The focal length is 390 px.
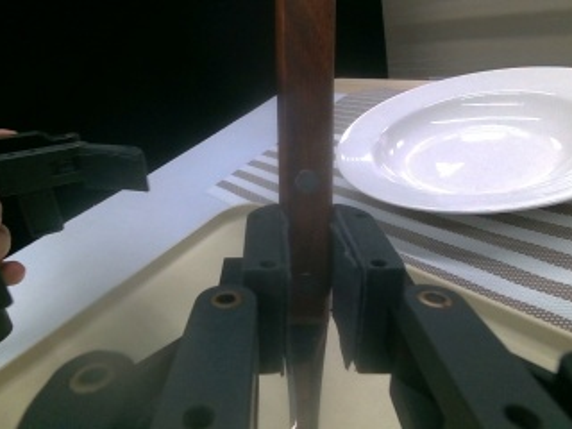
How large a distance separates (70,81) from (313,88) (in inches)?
27.62

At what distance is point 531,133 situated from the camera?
312 millimetres

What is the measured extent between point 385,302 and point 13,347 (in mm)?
336

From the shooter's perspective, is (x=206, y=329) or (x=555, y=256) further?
(x=555, y=256)

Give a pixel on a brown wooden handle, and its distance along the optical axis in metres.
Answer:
[304, 134], 0.085 metres

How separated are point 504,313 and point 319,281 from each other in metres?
0.15

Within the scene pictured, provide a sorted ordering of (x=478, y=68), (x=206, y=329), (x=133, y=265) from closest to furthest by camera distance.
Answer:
(x=206, y=329)
(x=133, y=265)
(x=478, y=68)

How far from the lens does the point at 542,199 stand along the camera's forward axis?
0.21 m

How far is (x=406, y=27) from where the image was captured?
4.842ft

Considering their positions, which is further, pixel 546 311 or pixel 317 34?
pixel 546 311

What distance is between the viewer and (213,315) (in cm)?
6.0

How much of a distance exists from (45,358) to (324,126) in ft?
0.94

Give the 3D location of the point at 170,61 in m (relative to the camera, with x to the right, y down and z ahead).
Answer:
(-0.230, -0.304, 0.762)

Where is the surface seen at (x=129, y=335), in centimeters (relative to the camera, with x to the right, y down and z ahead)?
(-11.1, 8.6, 27.1)

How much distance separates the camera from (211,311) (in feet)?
0.20

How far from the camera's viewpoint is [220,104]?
34.03 inches

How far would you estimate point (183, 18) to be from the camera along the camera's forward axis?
75.9 centimetres

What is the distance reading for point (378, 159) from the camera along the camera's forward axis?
328mm
